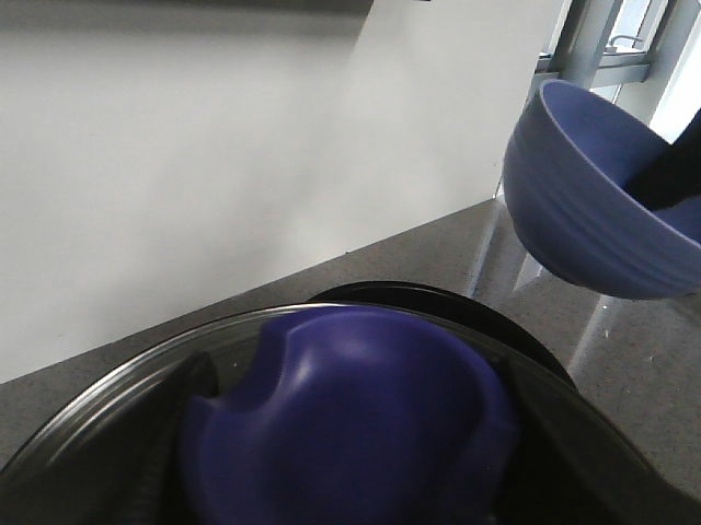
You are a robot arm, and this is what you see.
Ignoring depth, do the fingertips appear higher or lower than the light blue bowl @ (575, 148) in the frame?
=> Lower
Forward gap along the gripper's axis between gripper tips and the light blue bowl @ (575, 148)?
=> 15.7 cm
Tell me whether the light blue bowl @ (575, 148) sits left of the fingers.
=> No
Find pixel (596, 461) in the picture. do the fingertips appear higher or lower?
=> Higher
